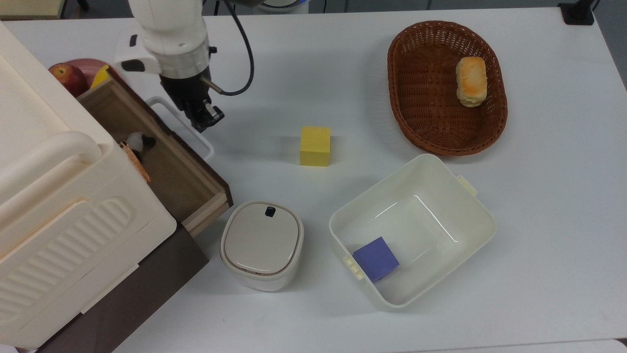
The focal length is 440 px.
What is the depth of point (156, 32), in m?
0.538
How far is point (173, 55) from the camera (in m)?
0.572
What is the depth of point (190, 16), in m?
0.535
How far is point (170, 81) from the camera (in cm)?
63.0
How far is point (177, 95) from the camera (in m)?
0.656
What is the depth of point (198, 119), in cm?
74.5
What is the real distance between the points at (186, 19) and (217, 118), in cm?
19.5
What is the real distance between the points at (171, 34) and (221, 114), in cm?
18.2
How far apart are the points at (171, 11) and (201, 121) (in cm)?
24.3
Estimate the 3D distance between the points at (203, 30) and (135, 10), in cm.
8.9
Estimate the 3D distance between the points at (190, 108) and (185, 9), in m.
0.205
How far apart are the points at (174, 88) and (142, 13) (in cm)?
14.3
